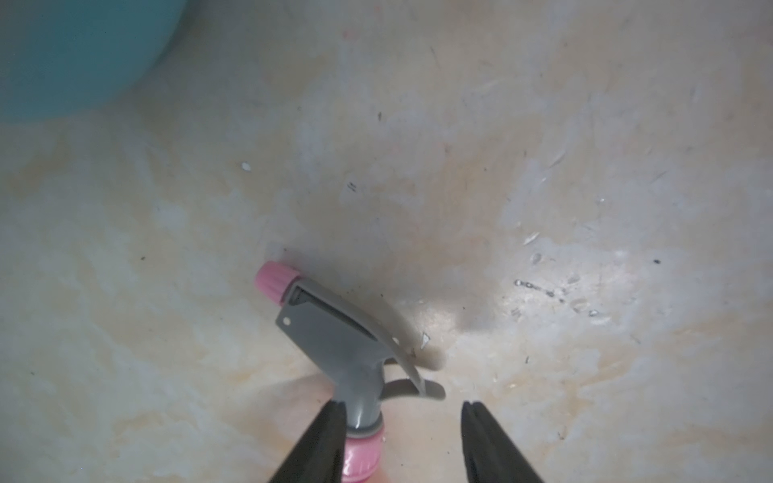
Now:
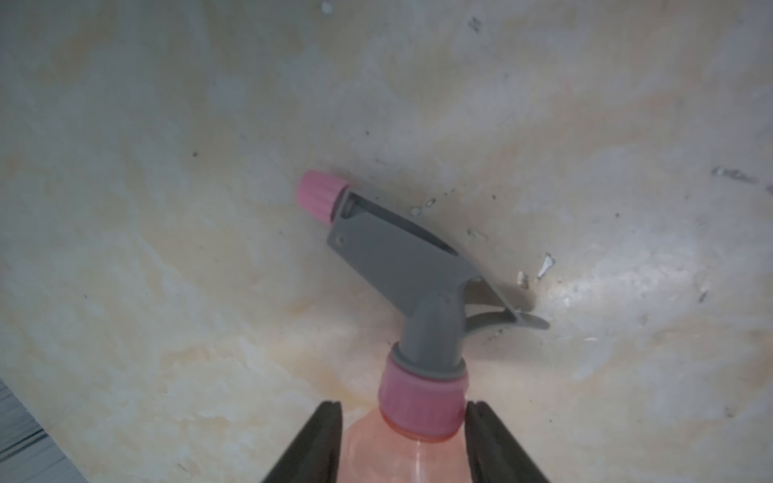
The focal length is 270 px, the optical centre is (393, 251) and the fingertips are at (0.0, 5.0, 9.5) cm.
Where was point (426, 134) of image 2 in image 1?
[328, 252]
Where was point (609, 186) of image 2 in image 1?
[455, 290]
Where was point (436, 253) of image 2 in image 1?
[361, 338]
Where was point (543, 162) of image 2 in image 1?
[410, 273]
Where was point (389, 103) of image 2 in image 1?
[299, 230]
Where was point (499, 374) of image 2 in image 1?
[406, 419]
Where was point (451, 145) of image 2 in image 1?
[347, 260]
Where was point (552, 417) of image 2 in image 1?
[449, 450]
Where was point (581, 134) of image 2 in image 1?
[432, 257]
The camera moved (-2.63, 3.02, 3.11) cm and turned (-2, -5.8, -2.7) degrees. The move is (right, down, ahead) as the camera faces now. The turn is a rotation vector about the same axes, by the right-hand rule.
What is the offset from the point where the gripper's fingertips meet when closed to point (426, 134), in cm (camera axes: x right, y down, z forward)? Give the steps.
In image 1: (328, 252)
Lens distortion: small
With the camera's turn undone = (328, 252) rotated by (2, 5.8, 2.7) degrees = (357, 240)
Parallax in y = 240 − 134 = 106 px
Pixels from centre = 240 − 251 = -11 px
Depth = (focal length × move down − pixels from centre × move ahead) / parallax = (270 × 3.02 − (-11) × 3.11) / 106 = (815.4 − (-34.21)) / 106 = 849.61 / 106 = 8.0 cm
Right of the camera ≈ 1.0 cm
Down from the camera ≈ -3.2 cm
From the fingertips = (right, down, depth) − fingertips = (1.0, -3.2, 8.0) − (0.0, 5.0, 9.5) = (1.0, -8.2, -1.5) cm
Would closing now pinch that exact spot? no
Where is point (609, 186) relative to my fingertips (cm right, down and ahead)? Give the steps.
In image 1: (455, 290)
Lens distortion: small
With the camera's turn undone = (455, 290) rotated by (2, 5.8, 2.7) degrees = (482, 285)
Parallax in x = 482 − 609 = -127 px
Pixels from centre = 482 − 393 = 89 px
Depth = (focal length × move right − pixels from centre × move ahead) / parallax = (270 × (-2.63) − 89 × 3.11) / (-127) = (-710.1 − 276.79) / (-127) = -986.89 / (-127) = 7.8 cm
Right of the camera = (x − centre x) × depth / focal length = (609 − 393) × 7.8 / 270 = 6.2 cm
Down from the camera = (y − centre y) × depth / focal length = (186 − 251) × 7.8 / 270 = -1.9 cm
From the fingertips = (right, down, depth) − fingertips = (6.2, -1.9, 7.8) − (0.0, 5.0, 9.5) = (6.2, -6.9, -1.7) cm
Would closing now pinch that exact spot? no
